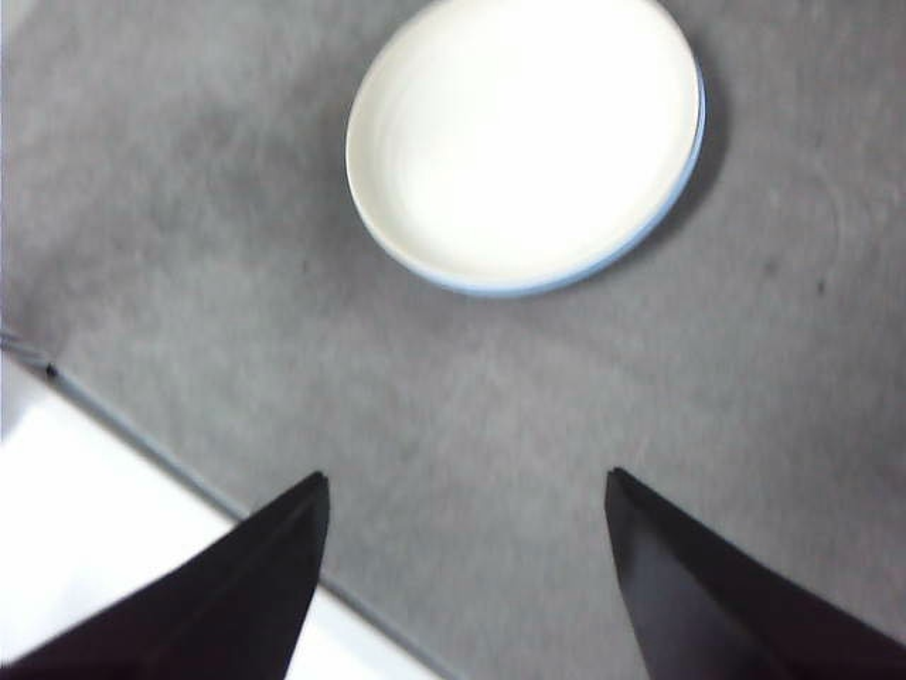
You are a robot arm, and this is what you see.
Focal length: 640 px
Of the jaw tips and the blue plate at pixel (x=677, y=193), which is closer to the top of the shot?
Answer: The blue plate at pixel (x=677, y=193)
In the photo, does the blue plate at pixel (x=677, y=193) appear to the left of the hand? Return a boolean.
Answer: False
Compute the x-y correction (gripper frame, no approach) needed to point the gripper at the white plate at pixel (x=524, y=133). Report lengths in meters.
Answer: right by 0.036, up by 0.047
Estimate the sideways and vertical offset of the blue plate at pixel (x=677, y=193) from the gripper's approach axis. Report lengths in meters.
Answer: right by 0.107, up by 0.023
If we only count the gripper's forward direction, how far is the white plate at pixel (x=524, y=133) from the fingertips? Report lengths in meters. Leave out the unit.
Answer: 0.300
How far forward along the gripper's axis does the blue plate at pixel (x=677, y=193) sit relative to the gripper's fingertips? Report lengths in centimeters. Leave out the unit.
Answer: 22.3
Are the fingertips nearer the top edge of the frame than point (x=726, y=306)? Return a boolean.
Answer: False
